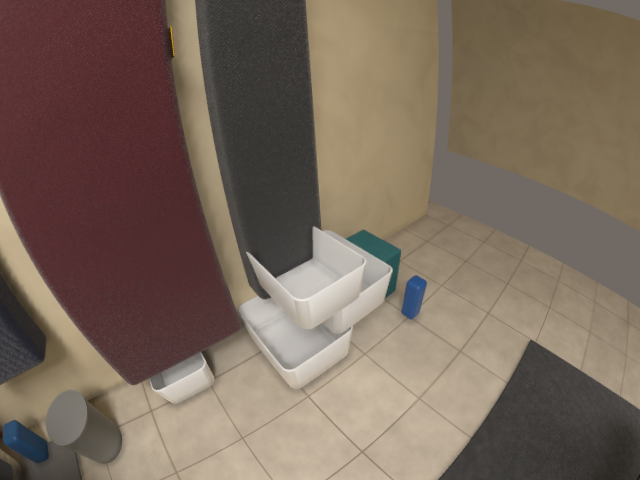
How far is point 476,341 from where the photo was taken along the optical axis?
4.209 feet

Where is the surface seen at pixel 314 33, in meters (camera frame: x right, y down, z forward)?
(-0.026, -0.966, 1.056)

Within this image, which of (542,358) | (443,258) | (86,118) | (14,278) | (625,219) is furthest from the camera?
(625,219)

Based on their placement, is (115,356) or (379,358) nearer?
(115,356)

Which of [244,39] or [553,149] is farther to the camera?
[553,149]

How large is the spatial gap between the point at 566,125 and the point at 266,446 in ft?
14.551

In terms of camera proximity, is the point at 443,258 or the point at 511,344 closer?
the point at 511,344

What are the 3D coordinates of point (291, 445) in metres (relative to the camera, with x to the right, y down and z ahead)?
(-0.119, 0.856, 0.938)

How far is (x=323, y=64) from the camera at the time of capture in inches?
45.92

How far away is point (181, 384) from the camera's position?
40.68 inches

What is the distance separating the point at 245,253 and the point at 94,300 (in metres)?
0.631

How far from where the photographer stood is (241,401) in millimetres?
1116

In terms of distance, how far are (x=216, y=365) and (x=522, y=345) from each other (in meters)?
1.676

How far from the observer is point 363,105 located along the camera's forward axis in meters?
1.435

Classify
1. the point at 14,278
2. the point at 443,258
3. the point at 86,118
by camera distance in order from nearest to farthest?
the point at 86,118 < the point at 14,278 < the point at 443,258

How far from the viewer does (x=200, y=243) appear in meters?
0.931

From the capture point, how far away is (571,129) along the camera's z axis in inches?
93.43

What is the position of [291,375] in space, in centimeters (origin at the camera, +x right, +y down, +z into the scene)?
(-11.8, 56.1, 105.9)

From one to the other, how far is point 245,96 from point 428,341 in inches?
54.99

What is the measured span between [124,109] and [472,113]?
4.377m

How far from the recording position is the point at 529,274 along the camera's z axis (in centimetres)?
164.7

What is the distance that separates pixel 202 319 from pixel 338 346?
1.985 ft

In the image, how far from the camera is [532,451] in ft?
2.302
